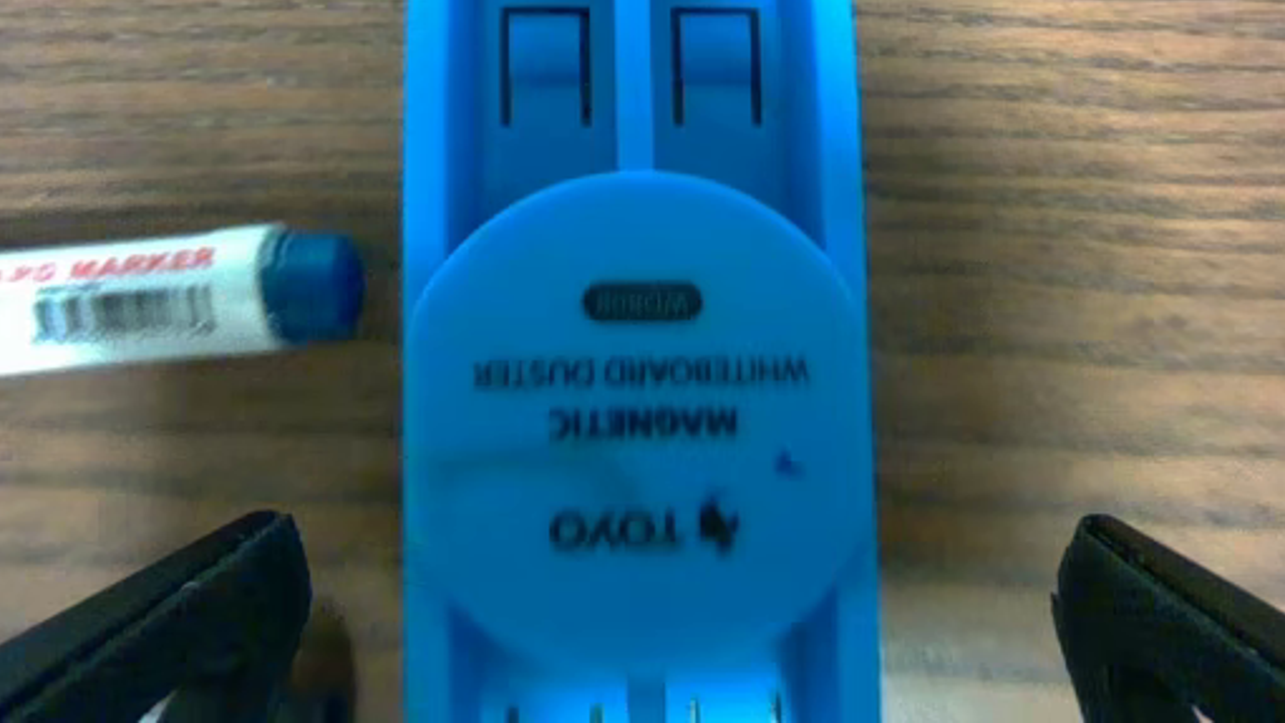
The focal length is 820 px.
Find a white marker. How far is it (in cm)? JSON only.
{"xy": [248, 290], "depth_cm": 9.7}
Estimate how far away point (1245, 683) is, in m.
0.07
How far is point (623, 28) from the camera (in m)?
0.09
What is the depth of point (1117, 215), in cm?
12.3
